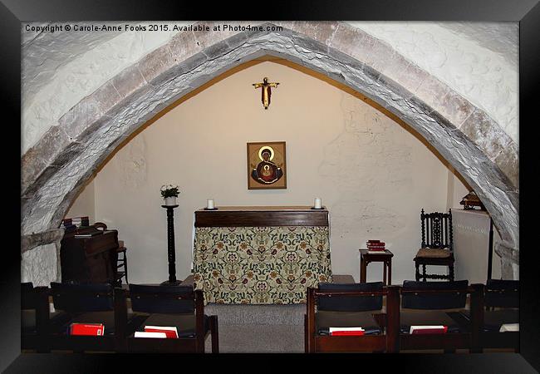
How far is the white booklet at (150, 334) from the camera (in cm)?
254.9
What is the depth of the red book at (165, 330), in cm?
258.4
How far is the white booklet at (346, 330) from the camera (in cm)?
256.4
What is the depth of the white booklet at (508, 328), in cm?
243.6
